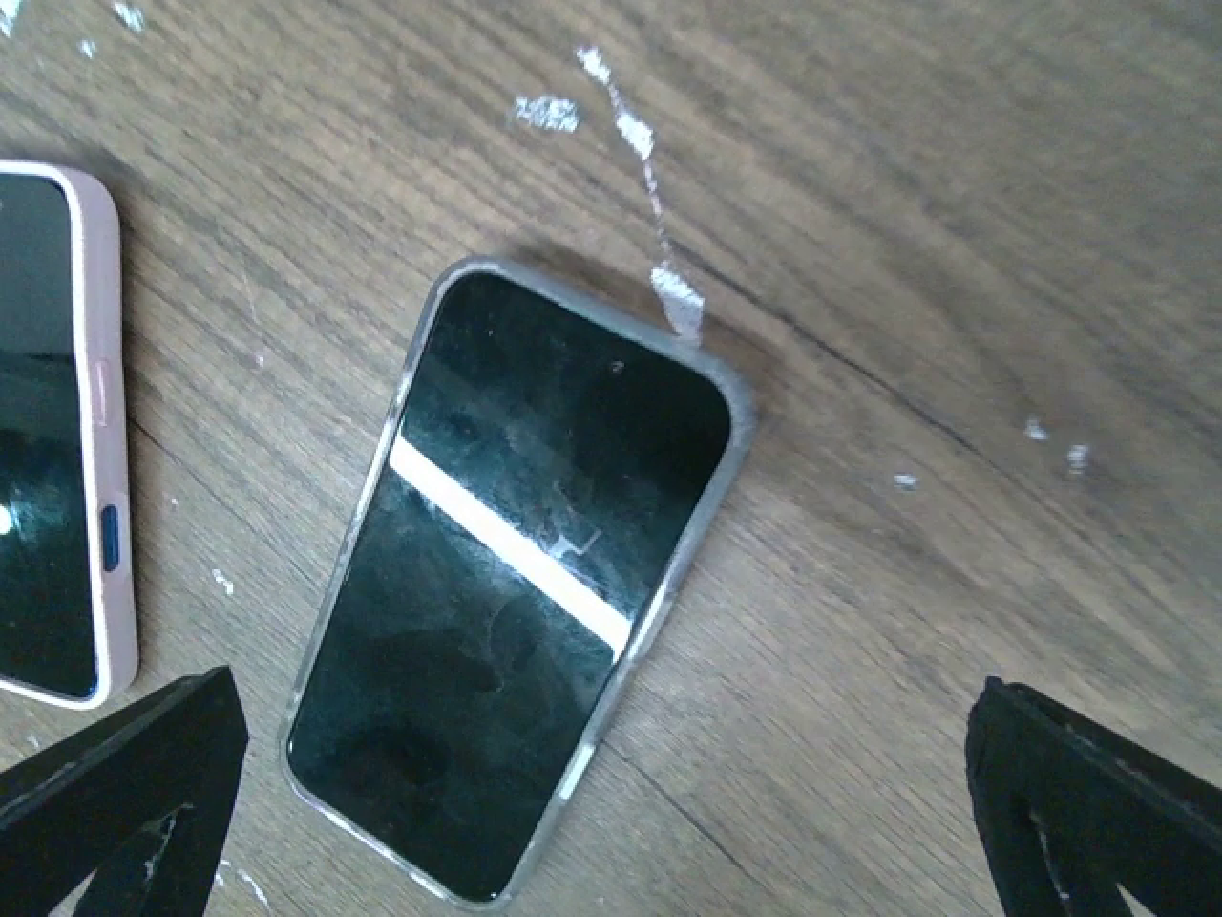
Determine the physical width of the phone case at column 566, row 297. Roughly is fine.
Around 7 cm

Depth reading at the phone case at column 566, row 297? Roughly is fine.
Around 15 cm

